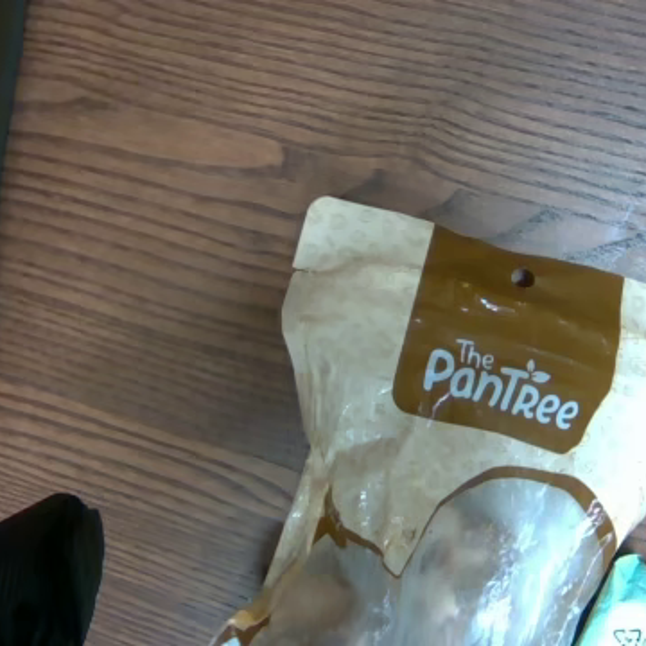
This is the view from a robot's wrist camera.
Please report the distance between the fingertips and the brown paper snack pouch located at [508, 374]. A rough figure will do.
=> Approximately 0.10 m
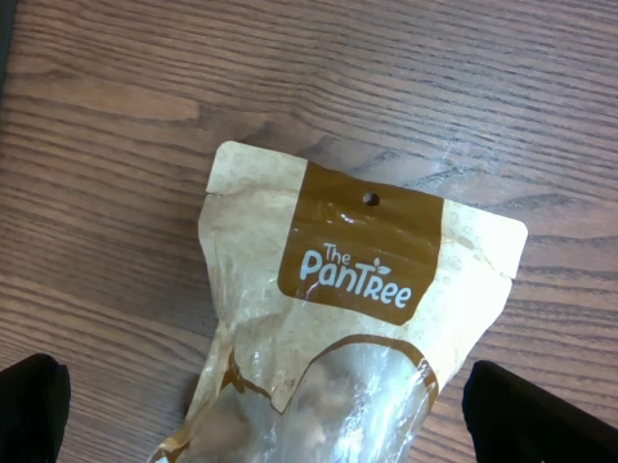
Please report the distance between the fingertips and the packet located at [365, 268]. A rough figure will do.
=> Approximately 0.10 m
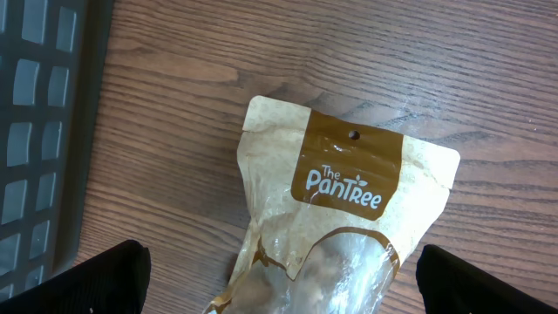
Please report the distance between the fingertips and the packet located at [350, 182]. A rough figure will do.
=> Approximately 0.10 m
